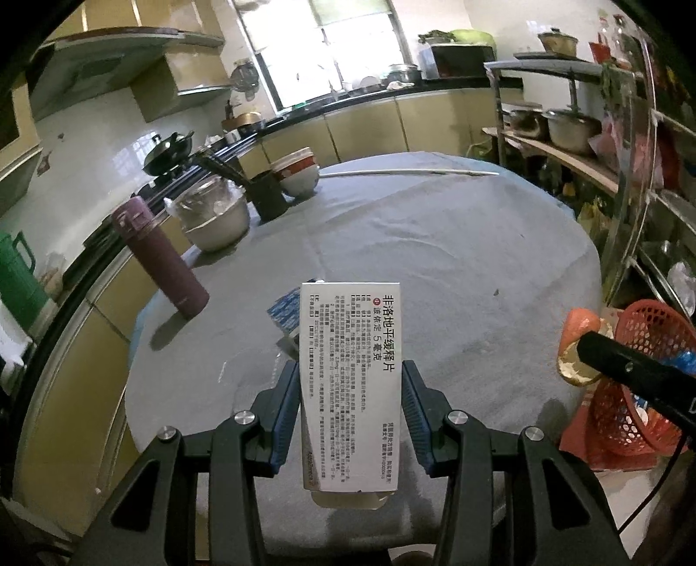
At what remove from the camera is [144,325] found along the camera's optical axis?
44.1 cm

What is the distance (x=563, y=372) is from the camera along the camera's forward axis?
0.112m

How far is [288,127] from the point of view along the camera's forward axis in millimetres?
1350

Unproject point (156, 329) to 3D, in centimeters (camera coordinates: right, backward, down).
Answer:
(-36.4, -41.5, 5.9)

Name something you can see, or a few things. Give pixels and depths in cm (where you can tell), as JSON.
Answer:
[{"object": "blue box", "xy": [282, 314], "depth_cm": 27.5}, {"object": "white box", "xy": [350, 382], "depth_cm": 11.0}, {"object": "red basket", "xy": [615, 416]}, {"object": "peel", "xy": [570, 368], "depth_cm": 10.9}, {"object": "green jug", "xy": [17, 278]}, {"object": "purple flask", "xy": [161, 256], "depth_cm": 33.6}]

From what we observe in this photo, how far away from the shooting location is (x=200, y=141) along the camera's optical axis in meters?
1.577

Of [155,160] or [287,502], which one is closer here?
[287,502]

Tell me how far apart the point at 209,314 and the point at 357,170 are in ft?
1.721

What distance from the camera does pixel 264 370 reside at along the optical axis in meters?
0.282

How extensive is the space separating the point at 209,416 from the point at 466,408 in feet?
0.869

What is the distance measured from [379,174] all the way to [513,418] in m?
0.589

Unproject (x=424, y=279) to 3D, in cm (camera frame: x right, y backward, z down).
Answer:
(9.2, -30.9, -2.3)

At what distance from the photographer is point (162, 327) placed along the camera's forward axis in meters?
0.414

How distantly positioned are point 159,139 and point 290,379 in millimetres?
1502

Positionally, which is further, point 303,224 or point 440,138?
point 440,138

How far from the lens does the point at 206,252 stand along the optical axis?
589 mm

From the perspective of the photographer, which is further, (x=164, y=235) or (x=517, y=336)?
(x=164, y=235)

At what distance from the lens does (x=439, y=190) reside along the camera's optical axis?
458mm
